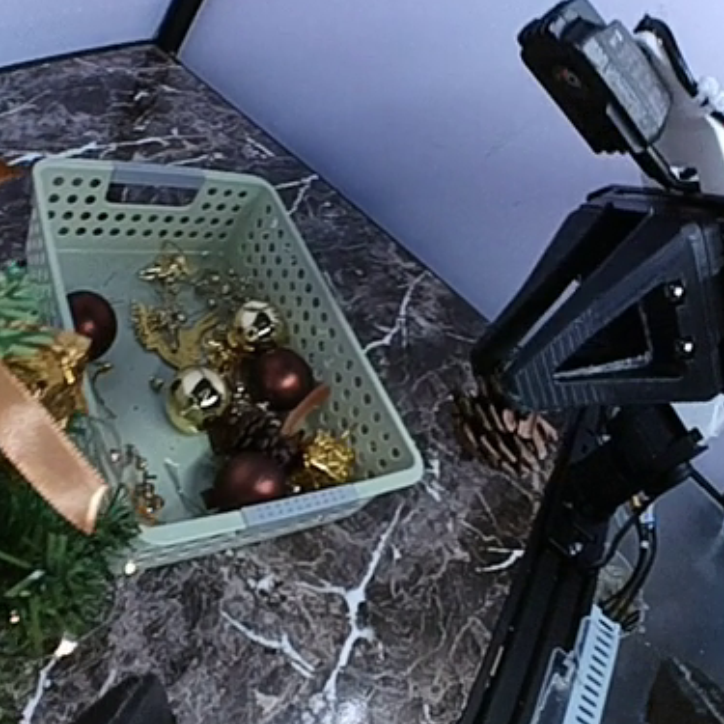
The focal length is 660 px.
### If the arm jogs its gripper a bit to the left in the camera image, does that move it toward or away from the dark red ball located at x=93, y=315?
Toward.

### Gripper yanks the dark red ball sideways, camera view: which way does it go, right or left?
Right.

